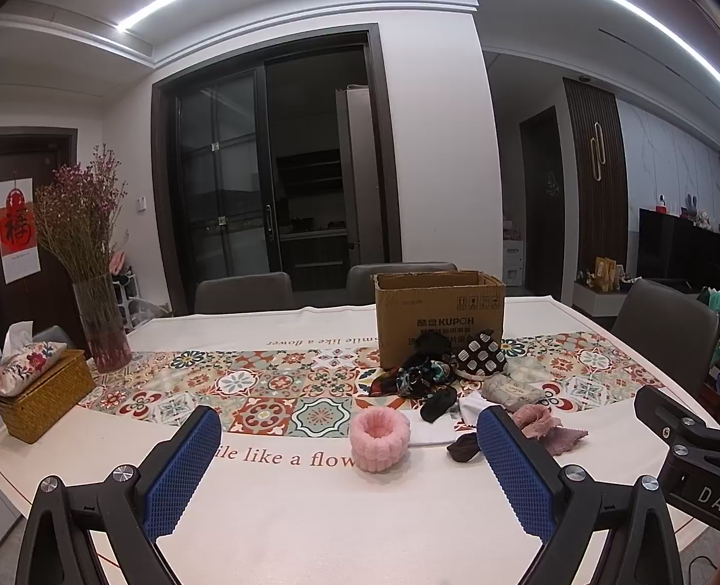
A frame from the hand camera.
**How far away does pixel <416, 166> sit from the point where this was shot, in m?**
approximately 1.577 m

**How far away does pixel <584, 255> sit from the point where this was shot, in m?**
approximately 2.288 m

**How far away does pixel <381, 368> sit from the point where this was shot, in m?**
approximately 0.572 m

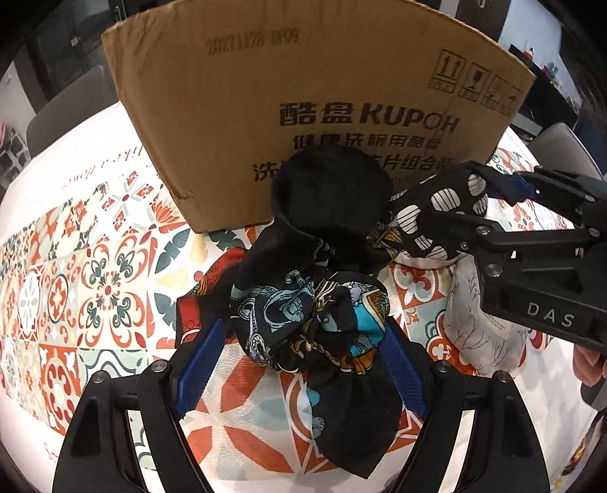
**How far away does pixel <172, 435> sit from the point where this was shot, in m?**
approximately 0.042 m

**How far away does pixel <225, 406> sit from the point where this was shot, in m?**
approximately 0.120 m

**How far away does pixel <357, 306> sit from the point where this was shot, in m?**
approximately 0.098 m

